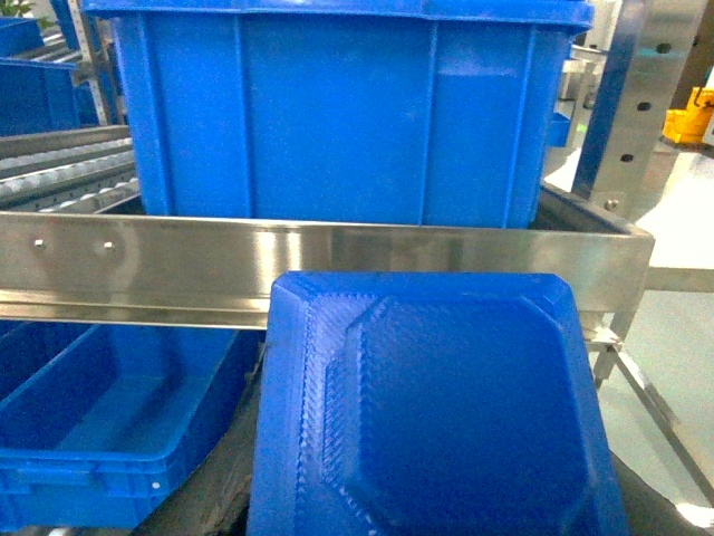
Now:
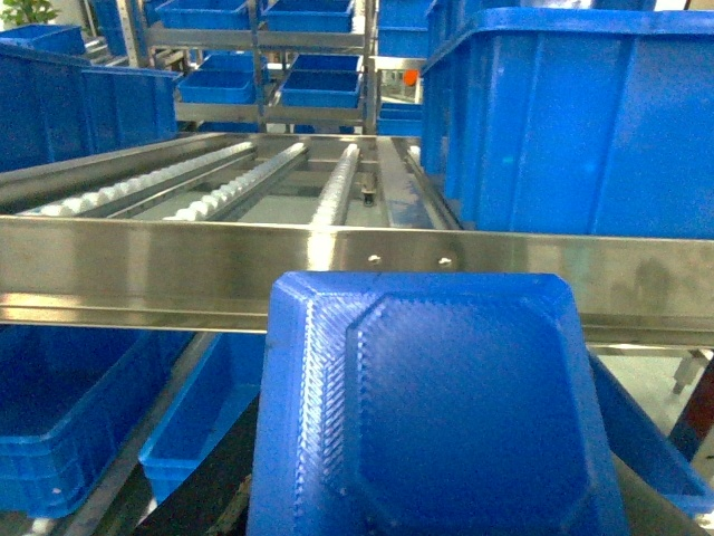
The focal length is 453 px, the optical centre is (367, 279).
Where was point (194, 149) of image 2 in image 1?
[83, 140]
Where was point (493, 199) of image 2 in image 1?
[153, 182]
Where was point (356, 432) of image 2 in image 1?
moved
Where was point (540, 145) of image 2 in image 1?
[178, 128]
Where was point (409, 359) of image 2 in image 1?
moved
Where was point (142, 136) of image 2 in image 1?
[30, 127]
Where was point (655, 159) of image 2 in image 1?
[299, 141]
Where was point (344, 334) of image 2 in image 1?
moved
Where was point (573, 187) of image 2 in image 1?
[226, 169]
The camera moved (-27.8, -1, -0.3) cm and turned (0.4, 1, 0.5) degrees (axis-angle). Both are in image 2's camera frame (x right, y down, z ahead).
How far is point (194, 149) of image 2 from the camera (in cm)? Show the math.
In image 1: (83, 140)
Lens distortion: small
Without the rotation = (83, 140) rotated by (-0.4, -1, -0.5) degrees = (71, 144)
Disparity in x = 71 - 194 = -123 px
Pixels from centre = 71 - 367 = -296 px
Depth = (focal length * move right - pixels from centre * move ahead) / disparity = (453 * (-27.8) - (-296) * (-0.3)) / (-123) = (-12593.4 - 88.8) / (-123) = -12682.2 / (-123) = 103.1 cm
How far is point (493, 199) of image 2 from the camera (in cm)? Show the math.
In image 1: (153, 182)
Lens distortion: small
Without the rotation = (153, 182) rotated by (-0.4, -1, -0.5) degrees = (143, 186)
Disparity in x = 143 - 493 = -350 px
Pixels from centre = 143 - 367 = -224 px
Depth = (focal length * move right - pixels from centre * move ahead) / disparity = (453 * (-27.8) - (-224) * (-0.3)) / (-350) = (-12593.4 - 67.2) / (-350) = -12660.6 / (-350) = 36.2 cm
